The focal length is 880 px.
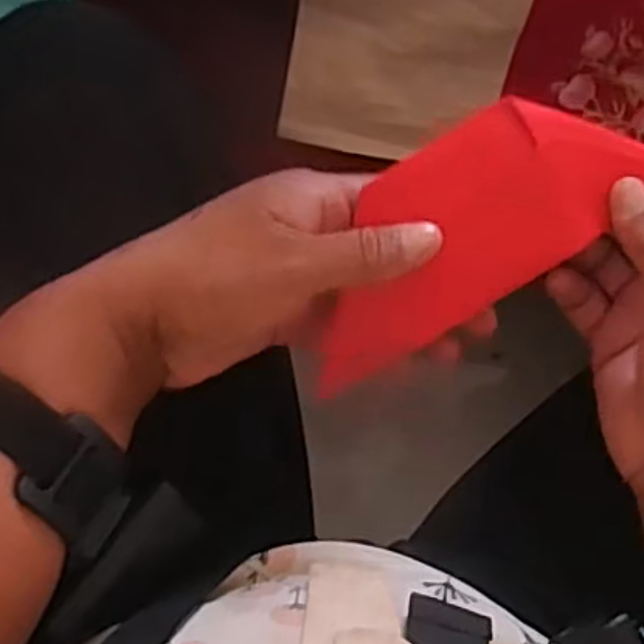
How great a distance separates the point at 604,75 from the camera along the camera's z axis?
1.473 ft

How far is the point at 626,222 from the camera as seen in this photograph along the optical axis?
1.143ft

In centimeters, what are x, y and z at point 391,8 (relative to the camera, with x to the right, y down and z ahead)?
(3.7, -15.2, 45.6)

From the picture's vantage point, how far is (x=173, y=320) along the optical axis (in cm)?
31.4

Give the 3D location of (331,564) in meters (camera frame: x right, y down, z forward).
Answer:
(0.004, 0.097, 0.341)

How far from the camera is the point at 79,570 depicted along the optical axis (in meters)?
0.311

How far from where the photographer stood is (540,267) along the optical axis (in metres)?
0.342

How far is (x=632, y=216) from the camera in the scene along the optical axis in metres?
0.347

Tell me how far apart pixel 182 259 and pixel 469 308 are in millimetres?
110

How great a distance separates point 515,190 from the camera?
0.337 metres

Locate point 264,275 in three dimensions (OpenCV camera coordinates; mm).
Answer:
(-19, -15, 314)

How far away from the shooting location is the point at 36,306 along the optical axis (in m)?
0.310

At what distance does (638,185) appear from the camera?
1.143ft

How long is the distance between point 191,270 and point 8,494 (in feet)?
0.308
